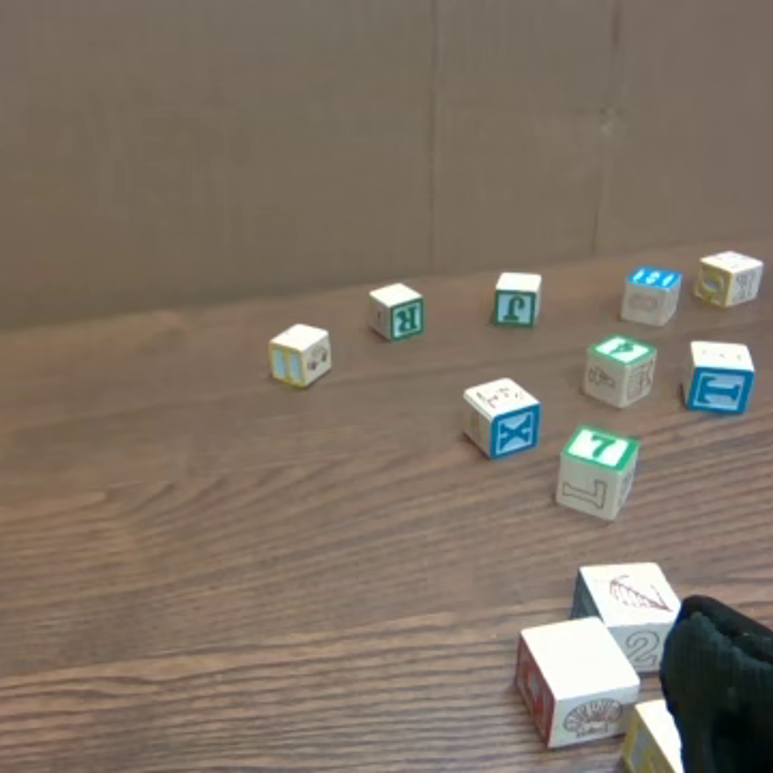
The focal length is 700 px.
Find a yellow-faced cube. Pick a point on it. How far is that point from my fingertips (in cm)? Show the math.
Where the fingertips would meet: at (285, 635), depth: about 9.5 cm
Yellow-faced cube: at (301, 353), depth: about 46.2 cm
Ahead = object depth - fingertip depth = 46.2 - 9.5 = 36.7 cm
Right of the fingertips: about 0.7 cm
Down from the fingertips: about -5.7 cm
Total distance = sqrt(ahead^2 + right^2 + down^2) = sqrt(36.7^2 + 0.7^2 + (-5.7)^2) = 37.1 cm
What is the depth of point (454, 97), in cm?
55.5
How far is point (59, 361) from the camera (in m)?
0.552
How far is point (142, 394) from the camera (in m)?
0.493
